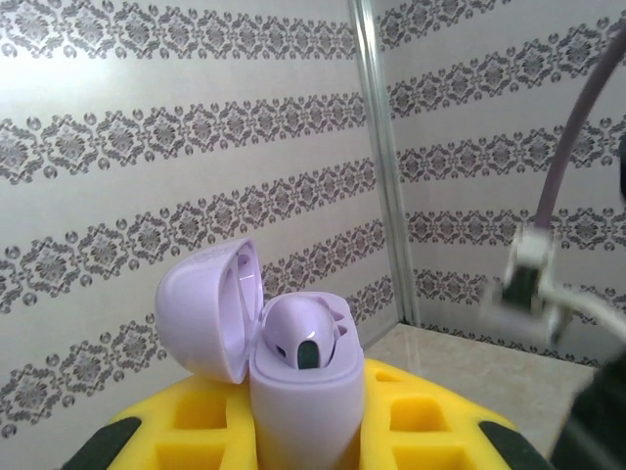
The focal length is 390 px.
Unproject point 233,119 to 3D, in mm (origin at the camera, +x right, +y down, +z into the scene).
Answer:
(-115, -186, 606)

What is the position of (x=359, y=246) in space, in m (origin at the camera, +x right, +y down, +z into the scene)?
(0.111, 0.017, 0.812)

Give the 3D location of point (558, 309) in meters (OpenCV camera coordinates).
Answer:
(0.125, 0.035, 0.188)

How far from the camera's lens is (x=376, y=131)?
0.815m

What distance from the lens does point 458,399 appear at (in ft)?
0.223

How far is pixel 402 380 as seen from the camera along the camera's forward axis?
7.5cm

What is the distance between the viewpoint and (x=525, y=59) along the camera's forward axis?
1.966ft

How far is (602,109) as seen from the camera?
550mm

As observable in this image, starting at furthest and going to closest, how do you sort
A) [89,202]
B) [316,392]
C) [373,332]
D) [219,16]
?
1. [373,332]
2. [219,16]
3. [89,202]
4. [316,392]

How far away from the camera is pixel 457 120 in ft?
2.316

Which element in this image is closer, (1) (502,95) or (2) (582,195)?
(2) (582,195)

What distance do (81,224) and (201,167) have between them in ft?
0.597

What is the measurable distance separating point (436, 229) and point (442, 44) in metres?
0.351

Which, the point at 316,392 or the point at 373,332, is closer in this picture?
the point at 316,392

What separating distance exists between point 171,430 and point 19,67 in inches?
20.39

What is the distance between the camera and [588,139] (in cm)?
57.2

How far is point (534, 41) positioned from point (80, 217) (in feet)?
2.280

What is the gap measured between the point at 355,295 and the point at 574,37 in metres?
0.561

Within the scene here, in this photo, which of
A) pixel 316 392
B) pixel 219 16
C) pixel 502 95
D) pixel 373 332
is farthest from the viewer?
pixel 373 332

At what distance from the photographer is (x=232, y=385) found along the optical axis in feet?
0.240

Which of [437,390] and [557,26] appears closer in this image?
[437,390]

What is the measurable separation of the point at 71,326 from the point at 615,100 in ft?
2.576

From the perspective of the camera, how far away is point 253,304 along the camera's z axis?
8.8 cm
